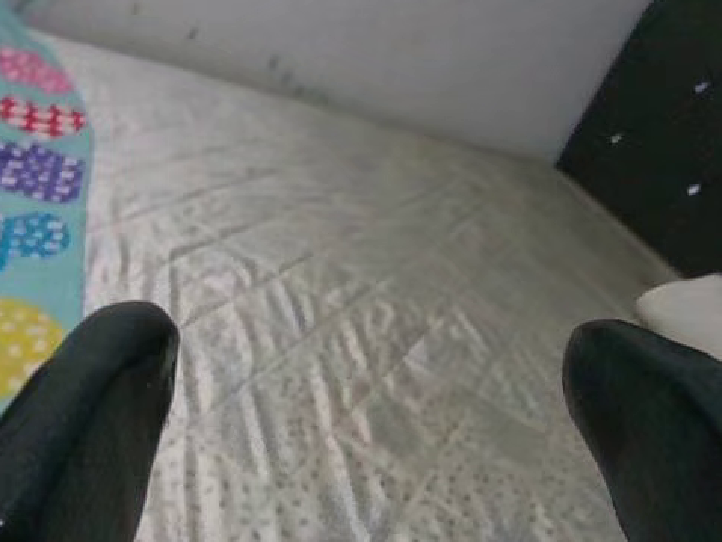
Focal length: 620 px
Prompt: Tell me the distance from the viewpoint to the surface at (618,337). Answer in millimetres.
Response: I'd estimate 93 millimetres.

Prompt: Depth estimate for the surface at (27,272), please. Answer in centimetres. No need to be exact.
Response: Roughly 61 centimetres from the viewpoint.

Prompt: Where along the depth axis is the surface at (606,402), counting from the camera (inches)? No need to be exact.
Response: The depth is 4 inches.

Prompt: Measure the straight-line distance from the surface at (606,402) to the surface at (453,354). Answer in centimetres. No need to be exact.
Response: Approximately 70 centimetres.

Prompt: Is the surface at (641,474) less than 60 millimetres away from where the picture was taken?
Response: nope

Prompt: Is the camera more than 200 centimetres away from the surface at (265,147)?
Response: nope

